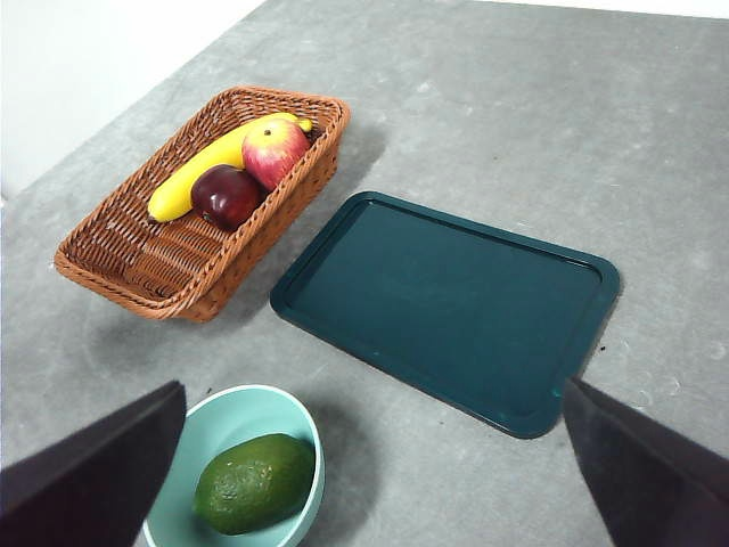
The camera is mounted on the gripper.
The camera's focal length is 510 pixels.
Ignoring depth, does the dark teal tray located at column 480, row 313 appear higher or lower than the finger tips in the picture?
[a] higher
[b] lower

a

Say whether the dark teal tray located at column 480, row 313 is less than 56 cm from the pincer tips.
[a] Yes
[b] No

a

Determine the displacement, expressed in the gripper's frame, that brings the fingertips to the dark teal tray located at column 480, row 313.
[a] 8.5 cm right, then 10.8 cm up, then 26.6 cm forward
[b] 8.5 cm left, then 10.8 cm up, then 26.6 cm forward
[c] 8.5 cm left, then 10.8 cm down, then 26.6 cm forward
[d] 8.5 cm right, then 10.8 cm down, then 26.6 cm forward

d

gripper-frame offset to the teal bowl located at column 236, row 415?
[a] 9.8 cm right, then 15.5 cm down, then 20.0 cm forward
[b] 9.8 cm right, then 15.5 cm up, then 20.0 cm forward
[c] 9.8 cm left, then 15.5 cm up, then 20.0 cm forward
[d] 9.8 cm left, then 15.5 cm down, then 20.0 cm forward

d

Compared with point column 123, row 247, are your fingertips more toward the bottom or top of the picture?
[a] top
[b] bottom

b

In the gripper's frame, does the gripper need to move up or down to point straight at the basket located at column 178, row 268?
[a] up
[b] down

b

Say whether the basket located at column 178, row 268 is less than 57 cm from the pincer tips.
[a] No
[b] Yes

b

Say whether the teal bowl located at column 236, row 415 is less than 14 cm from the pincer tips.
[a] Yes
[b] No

b

